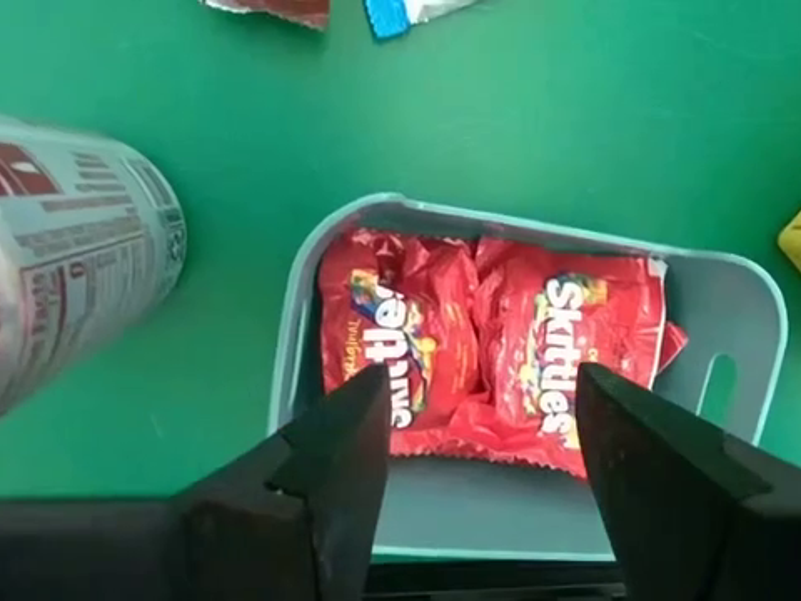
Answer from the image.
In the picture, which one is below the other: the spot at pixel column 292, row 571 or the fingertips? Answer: The spot at pixel column 292, row 571.
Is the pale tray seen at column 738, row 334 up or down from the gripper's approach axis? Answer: Down.
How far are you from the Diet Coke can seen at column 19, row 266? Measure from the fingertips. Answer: 0.084 metres.
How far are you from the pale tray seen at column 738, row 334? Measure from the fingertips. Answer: 0.121 metres.
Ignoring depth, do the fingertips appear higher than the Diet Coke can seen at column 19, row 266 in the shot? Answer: No.
